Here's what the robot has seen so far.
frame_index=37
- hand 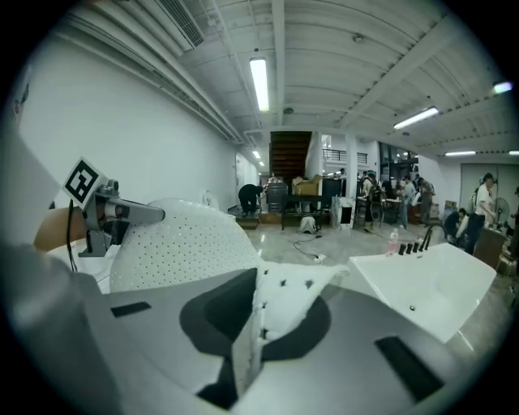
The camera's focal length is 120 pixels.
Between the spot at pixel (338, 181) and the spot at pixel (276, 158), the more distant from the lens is the spot at pixel (276, 158).
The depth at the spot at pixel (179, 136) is 1.69 metres.
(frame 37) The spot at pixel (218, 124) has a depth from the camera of 2.58 metres.
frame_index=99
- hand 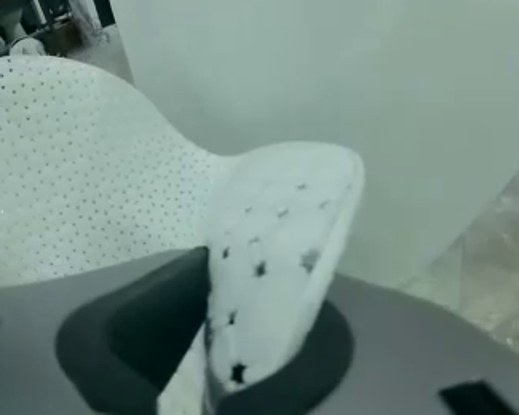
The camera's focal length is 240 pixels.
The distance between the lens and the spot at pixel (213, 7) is 0.24 metres.
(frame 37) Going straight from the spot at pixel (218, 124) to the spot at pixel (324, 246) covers 3.62 metres.
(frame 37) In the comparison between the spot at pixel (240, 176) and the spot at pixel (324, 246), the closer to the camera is the spot at pixel (324, 246).
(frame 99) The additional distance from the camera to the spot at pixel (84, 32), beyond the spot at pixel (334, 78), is 1.52 metres.
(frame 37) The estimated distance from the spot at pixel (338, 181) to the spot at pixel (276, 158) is 2.27 metres.
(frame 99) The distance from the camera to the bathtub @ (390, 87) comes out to 0.23 metres.
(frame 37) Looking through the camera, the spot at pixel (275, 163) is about 4.50 metres away.
